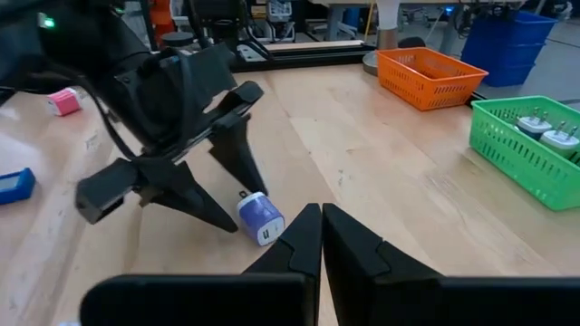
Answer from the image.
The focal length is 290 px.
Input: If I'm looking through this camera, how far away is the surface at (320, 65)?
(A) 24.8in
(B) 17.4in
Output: (A) 24.8in
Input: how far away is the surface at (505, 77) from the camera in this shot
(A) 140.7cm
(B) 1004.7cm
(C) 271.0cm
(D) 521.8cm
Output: (C) 271.0cm
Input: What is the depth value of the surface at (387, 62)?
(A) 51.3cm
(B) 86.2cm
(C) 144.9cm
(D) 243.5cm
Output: (A) 51.3cm
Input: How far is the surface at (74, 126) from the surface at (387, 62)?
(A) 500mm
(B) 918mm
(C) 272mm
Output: (A) 500mm
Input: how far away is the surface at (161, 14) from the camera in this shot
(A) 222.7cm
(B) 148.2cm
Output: (A) 222.7cm
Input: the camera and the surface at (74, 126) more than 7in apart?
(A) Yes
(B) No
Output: (A) Yes
